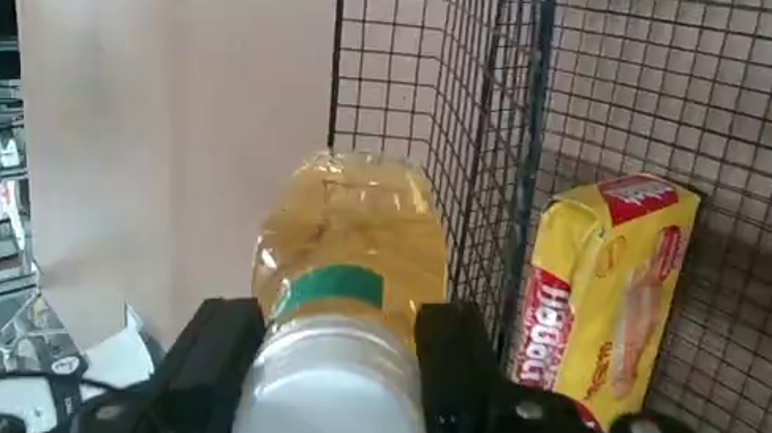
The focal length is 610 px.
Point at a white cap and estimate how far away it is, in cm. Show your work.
Position in the image: (331, 413)
Edge pixels: (238, 411), (421, 411)
Apparent size = 421 - 238 = 183 px
Actual size: about 3.3 cm
Depth = focal length * actual size / apparent size = 610 * 3.3 / 183 = 11.0 cm
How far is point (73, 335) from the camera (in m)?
1.275
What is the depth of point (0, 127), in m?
2.167
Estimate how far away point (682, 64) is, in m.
0.321
